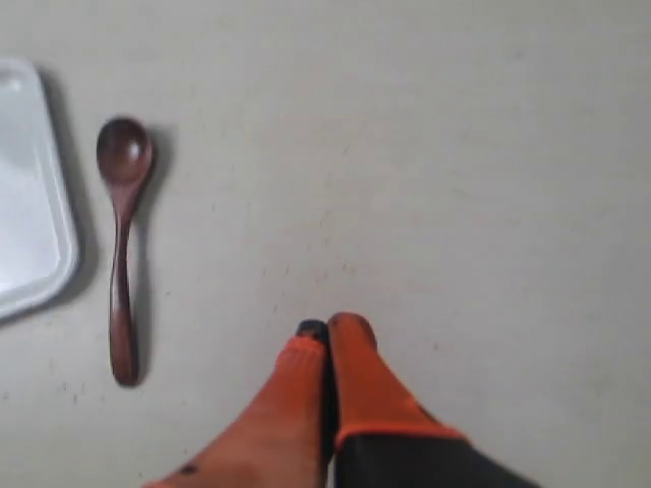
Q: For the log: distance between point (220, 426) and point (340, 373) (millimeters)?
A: Approximately 229 millimeters.
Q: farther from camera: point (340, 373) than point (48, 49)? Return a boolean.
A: false
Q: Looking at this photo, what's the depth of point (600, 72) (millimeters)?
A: Looks like 311 millimeters.
